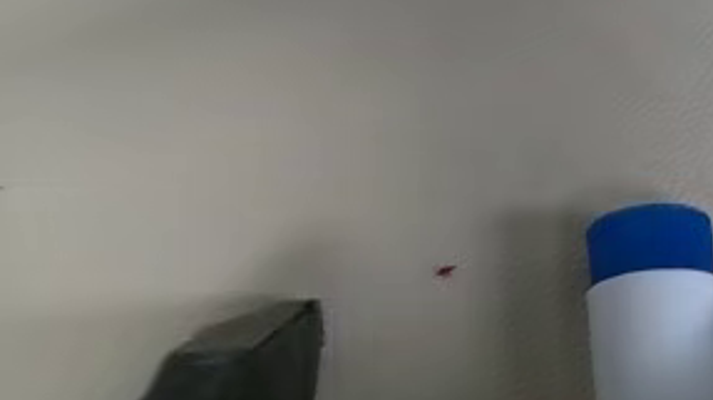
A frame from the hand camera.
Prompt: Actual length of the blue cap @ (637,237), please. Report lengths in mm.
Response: 12 mm

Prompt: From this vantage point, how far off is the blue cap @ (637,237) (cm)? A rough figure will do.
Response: 10 cm

